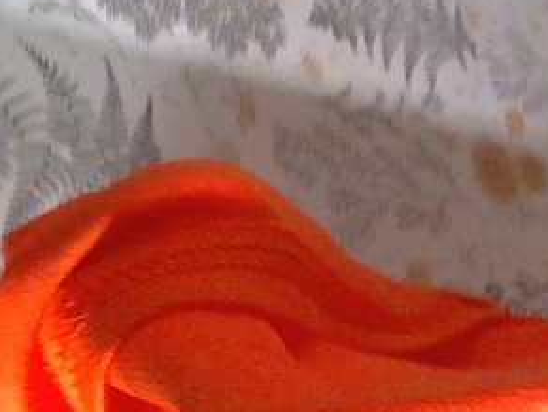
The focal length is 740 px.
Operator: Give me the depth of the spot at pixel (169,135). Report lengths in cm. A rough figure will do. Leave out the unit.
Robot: 35
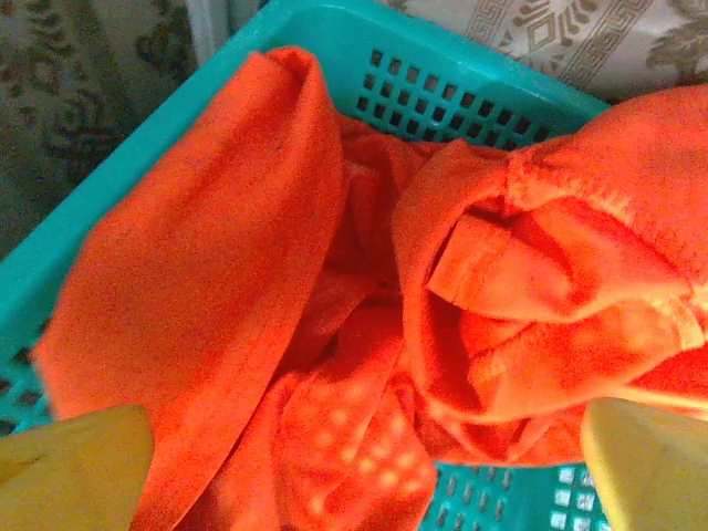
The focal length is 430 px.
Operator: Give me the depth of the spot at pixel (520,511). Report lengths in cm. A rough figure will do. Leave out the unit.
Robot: 22
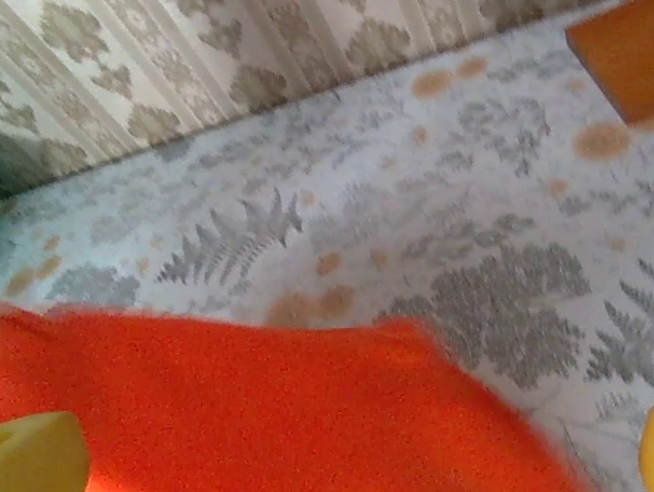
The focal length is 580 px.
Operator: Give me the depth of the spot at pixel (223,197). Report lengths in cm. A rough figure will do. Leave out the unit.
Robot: 59
